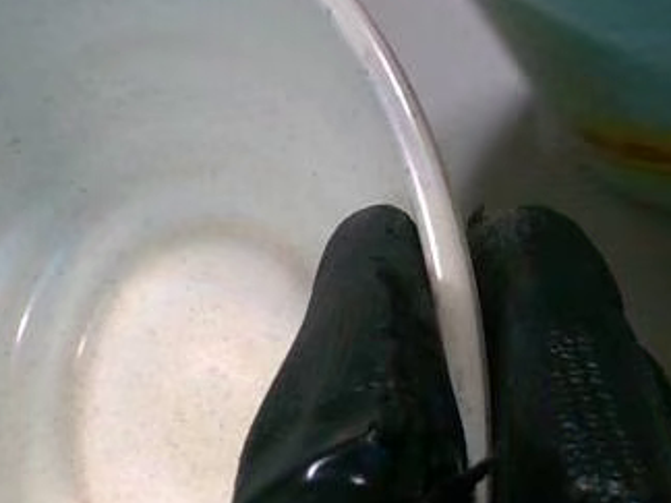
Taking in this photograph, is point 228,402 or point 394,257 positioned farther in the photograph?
point 228,402

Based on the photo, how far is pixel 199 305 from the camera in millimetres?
160

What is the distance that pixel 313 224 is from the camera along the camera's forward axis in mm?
141

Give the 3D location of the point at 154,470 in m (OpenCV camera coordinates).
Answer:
(-0.032, 0.039, 0.158)

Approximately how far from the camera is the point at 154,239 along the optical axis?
0.17m

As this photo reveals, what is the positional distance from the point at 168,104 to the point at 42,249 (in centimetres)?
4.8

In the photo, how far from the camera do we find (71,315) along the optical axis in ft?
0.58

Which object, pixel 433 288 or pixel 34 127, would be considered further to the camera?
pixel 34 127

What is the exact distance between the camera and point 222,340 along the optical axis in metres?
0.16

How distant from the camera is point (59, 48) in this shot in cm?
15.3

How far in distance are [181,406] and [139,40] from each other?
66 millimetres

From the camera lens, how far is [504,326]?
0.07m

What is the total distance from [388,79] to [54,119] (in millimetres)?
98

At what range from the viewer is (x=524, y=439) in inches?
2.50

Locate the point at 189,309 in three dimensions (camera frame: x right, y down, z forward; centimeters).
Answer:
(-2.7, 1.1, 16.1)

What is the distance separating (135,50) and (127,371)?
0.202ft
